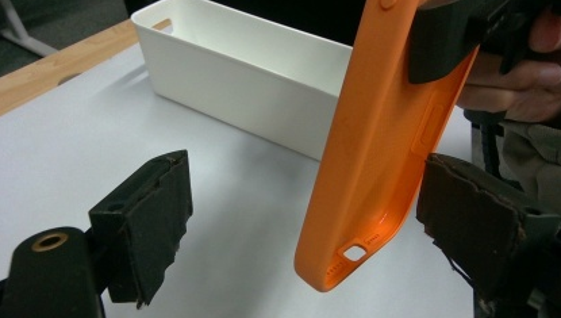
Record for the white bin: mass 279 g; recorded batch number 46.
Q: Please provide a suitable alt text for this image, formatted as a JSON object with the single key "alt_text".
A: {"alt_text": "An orange case-like object between dark gripper jaws, with a white bin on a white surface behind it."}
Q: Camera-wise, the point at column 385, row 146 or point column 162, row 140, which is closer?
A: the point at column 385, row 146
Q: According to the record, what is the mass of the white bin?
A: The recorded mass of the white bin is 279 g.
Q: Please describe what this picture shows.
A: The picture shows an orange case-like object between two dark gripper jaws above a white surface, with an open white bin behind it and a person's hand at the upper right.
